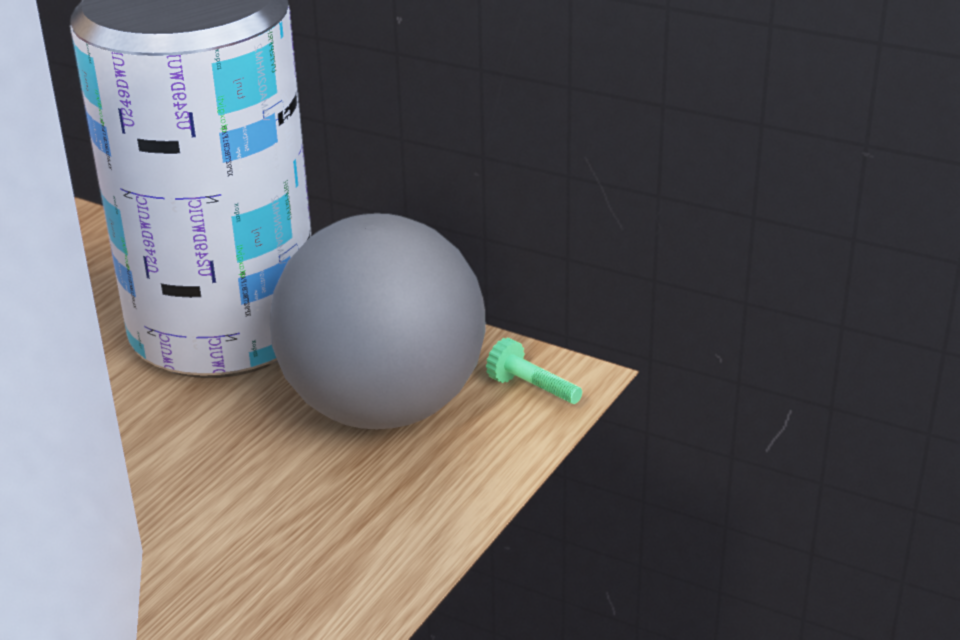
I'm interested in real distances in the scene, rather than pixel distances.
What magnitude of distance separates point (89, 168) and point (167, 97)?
372mm

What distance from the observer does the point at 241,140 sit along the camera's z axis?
0.453 metres

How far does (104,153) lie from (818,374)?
32.4cm

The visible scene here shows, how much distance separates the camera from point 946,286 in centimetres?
58.9

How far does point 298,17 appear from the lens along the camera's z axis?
0.675m

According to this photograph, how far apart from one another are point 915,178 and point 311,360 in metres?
0.262

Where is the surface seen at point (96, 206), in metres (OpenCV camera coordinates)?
(-0.154, -0.046, 0.601)

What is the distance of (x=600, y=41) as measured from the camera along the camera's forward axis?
1.993ft

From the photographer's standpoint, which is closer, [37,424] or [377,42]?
[37,424]

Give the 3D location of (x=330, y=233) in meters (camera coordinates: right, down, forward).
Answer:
(-0.045, -0.026, 0.450)

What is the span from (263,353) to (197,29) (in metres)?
0.114

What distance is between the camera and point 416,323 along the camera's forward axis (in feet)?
1.424

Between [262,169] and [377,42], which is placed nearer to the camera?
[262,169]

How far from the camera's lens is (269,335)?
493 mm

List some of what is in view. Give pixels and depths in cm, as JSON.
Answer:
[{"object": "ball", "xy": [377, 321], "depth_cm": 43.1}, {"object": "bolt", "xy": [514, 364], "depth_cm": 48.6}]

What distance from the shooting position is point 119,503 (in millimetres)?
392

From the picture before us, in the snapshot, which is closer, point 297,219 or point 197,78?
point 197,78

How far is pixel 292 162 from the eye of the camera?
47.5 centimetres
